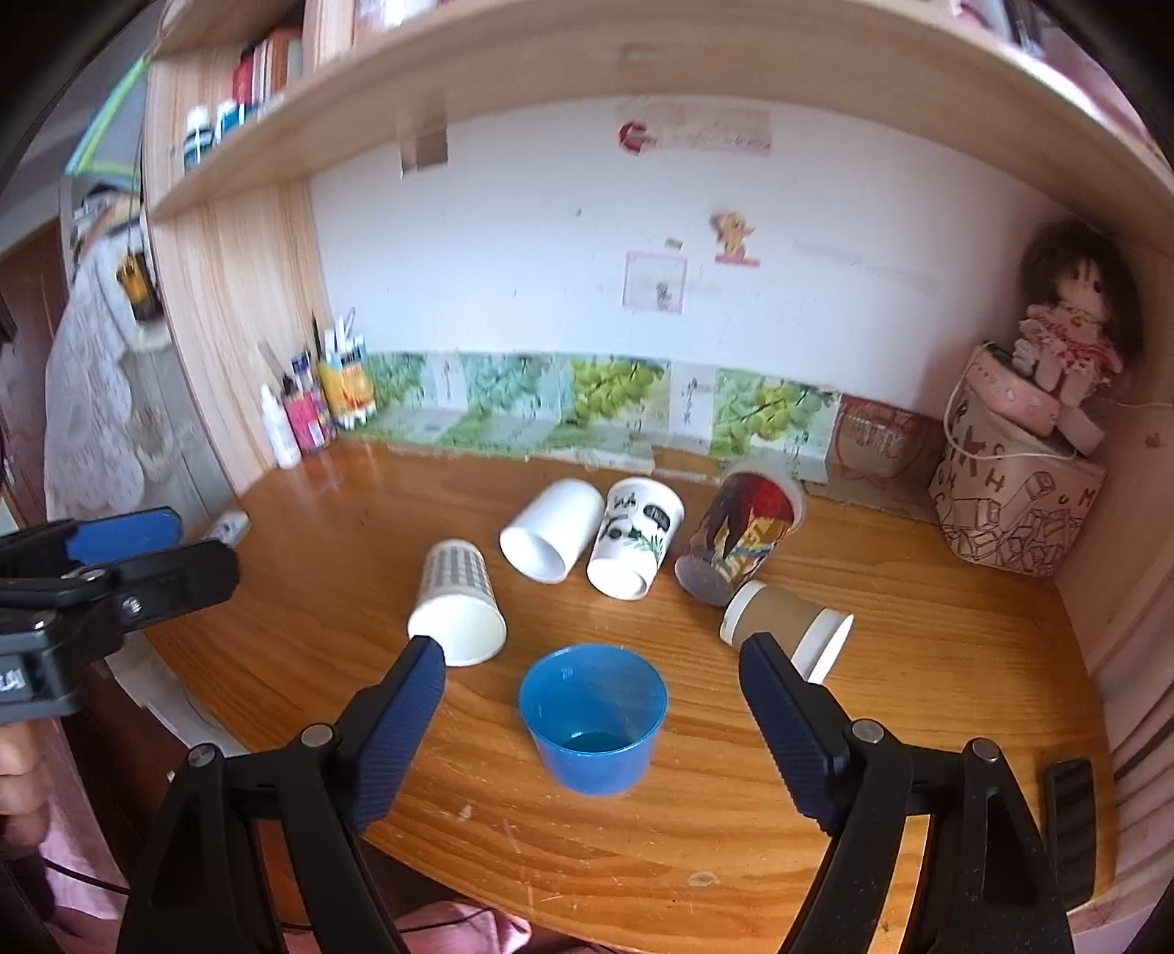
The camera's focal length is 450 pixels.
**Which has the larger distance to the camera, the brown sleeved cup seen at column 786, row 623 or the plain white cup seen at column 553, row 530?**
the plain white cup

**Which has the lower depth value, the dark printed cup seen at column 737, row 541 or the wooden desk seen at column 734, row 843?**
the wooden desk

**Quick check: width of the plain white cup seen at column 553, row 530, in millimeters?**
64 mm

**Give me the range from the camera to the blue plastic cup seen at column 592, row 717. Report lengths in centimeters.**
26.8 cm

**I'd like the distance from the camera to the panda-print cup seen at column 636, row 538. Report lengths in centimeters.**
35.4 cm

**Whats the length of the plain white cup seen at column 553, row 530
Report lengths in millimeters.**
103 mm

